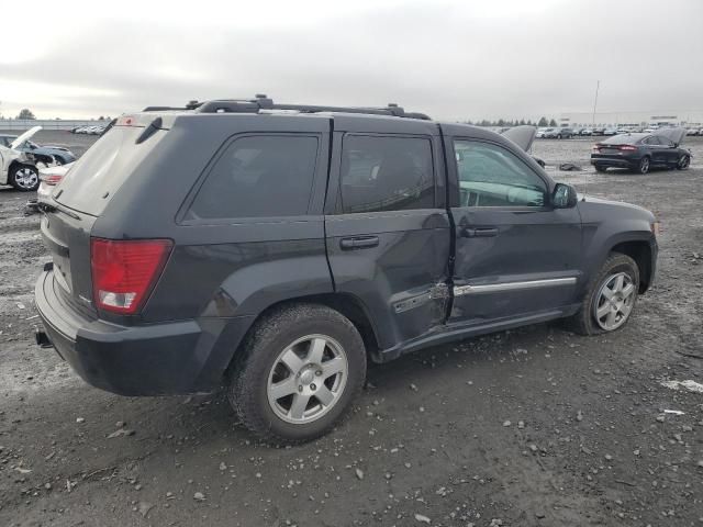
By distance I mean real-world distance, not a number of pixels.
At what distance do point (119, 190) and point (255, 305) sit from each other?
88 cm

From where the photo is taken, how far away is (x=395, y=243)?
333 cm

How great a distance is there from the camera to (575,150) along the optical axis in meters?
36.3

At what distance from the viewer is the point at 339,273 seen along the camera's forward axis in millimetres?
3068

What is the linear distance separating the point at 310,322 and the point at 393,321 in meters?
0.63

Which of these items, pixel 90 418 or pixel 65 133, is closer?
pixel 90 418

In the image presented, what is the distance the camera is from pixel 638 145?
20344 millimetres

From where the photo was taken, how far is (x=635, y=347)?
4535 millimetres

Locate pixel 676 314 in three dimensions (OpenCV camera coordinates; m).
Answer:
(3.15, 0.50, 5.31)

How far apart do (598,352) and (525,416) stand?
4.33 ft

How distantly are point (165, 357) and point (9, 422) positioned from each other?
58.3 inches

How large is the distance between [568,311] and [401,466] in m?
2.25

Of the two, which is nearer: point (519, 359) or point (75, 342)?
point (75, 342)

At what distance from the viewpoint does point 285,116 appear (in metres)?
3.03

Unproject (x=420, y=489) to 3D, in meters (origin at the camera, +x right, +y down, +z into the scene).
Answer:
(0.35, 1.16, 2.82)

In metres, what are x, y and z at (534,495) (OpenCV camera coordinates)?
(0.92, 1.17, 2.77)

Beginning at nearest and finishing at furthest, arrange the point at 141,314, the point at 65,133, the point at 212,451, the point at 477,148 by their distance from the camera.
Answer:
the point at 141,314
the point at 212,451
the point at 477,148
the point at 65,133

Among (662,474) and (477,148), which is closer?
(662,474)

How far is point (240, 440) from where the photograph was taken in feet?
10.6

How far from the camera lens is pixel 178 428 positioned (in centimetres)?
336

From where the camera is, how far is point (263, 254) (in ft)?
9.29

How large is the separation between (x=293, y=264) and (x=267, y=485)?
1160 mm

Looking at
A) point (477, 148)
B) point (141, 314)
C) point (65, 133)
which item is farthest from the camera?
point (65, 133)
